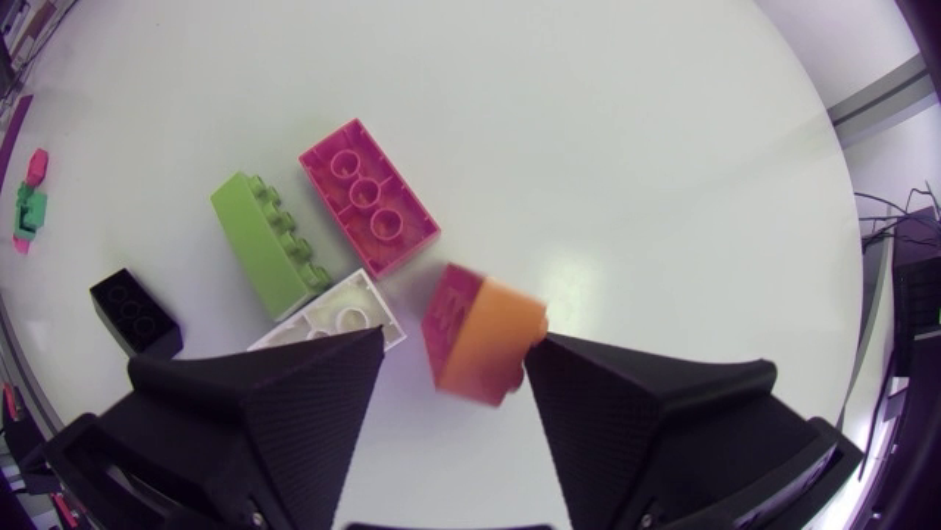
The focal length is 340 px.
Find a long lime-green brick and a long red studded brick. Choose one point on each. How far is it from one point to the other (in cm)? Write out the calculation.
Long lime-green brick: pixel (269, 246), depth ≈ 11.4 cm
Long red studded brick: pixel (368, 198), depth ≈ 13.6 cm
Gap in the image plane ≈ 4.0 cm
Depth gap = 13.6 - 11.4 = 2.2 cm
Distance = sqrt(gap in the image plane^2 + depth gap^2) = sqrt(4.0^2 + 2.2^2) = 4.6 cm
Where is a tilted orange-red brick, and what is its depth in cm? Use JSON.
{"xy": [480, 342], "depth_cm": 9.4}
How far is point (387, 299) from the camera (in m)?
0.144
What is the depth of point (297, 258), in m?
0.121
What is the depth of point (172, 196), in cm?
14.2
